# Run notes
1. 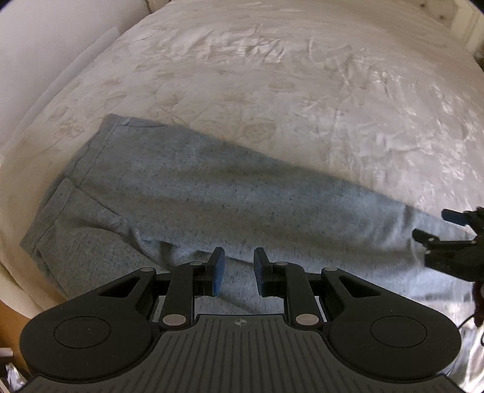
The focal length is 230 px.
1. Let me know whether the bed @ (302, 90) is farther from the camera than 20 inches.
no
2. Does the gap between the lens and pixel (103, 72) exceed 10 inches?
yes
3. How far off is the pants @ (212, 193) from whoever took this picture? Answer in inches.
12.5 inches
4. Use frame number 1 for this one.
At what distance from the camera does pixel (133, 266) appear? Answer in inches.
10.5 inches
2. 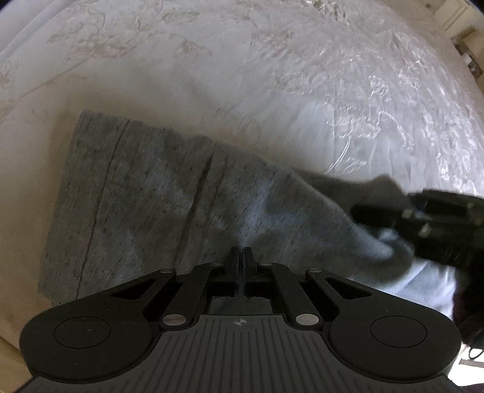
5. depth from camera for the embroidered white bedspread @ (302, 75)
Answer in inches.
8.9 inches
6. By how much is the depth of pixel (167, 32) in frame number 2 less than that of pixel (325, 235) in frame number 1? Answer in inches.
3.6 inches
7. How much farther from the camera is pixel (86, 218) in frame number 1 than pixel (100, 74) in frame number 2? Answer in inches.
5.0 inches
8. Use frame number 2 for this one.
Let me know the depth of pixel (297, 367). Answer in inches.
1.6 inches
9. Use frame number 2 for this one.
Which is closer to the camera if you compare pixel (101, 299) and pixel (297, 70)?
pixel (101, 299)
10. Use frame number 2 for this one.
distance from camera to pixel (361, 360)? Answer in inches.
1.5 inches
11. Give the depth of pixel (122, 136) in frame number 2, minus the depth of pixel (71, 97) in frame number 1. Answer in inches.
-10.5 inches
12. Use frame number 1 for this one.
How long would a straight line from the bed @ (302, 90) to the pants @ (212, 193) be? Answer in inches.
10.6 inches
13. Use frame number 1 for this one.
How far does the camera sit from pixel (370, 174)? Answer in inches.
12.6 inches
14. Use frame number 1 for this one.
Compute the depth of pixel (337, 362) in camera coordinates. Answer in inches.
1.6 inches
